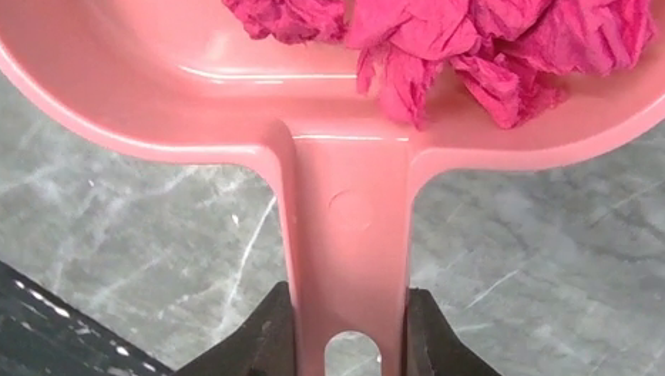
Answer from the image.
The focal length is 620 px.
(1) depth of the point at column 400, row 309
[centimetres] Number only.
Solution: 12.8
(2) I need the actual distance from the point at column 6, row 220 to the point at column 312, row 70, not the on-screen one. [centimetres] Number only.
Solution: 25.1
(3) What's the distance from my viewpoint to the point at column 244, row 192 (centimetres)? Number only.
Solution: 30.8
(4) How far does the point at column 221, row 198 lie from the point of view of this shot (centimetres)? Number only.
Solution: 31.0
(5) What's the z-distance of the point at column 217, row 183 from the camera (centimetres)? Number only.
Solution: 30.9
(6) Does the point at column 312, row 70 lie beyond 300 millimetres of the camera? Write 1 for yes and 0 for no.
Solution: 0
